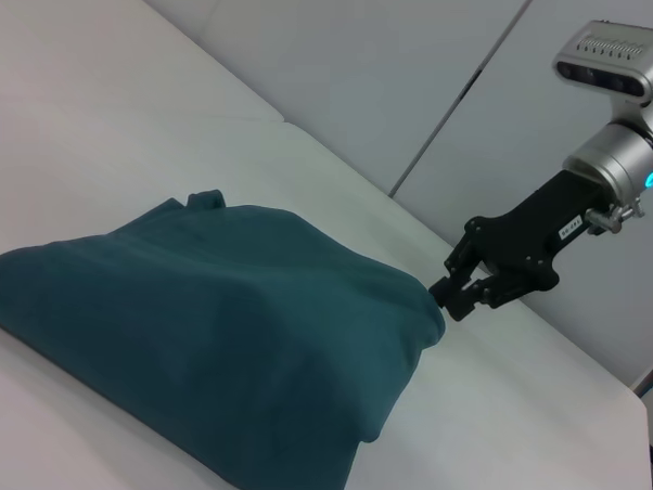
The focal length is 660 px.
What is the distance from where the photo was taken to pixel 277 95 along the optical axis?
0.962 m

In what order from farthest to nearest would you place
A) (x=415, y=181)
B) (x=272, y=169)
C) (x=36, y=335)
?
(x=415, y=181), (x=272, y=169), (x=36, y=335)

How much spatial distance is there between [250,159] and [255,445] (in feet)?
1.417

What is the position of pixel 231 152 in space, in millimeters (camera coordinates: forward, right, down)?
(689, -99, -97)

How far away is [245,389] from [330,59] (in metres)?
0.679

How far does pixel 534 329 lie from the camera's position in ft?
2.541

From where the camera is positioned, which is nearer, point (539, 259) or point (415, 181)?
point (539, 259)

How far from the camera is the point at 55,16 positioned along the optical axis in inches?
28.66

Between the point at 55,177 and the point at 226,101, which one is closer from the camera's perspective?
the point at 55,177

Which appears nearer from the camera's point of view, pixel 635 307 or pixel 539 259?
pixel 539 259

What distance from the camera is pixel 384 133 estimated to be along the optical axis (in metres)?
0.890

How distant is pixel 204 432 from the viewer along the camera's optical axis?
31.2 centimetres

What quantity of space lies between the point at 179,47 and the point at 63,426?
0.744 meters

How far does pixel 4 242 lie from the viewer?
0.358 metres

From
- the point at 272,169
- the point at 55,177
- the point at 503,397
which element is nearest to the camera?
the point at 55,177

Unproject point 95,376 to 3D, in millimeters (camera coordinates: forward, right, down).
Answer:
(310, -108, 62)

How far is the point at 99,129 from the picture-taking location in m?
0.545

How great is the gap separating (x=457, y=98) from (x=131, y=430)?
649mm

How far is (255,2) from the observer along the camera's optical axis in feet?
3.129

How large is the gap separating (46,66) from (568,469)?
0.558m

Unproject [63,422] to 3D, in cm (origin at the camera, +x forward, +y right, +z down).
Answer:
(28.2, -11.2, 7.5)

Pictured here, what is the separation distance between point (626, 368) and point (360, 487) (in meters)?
0.562

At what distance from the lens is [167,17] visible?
103.2 centimetres
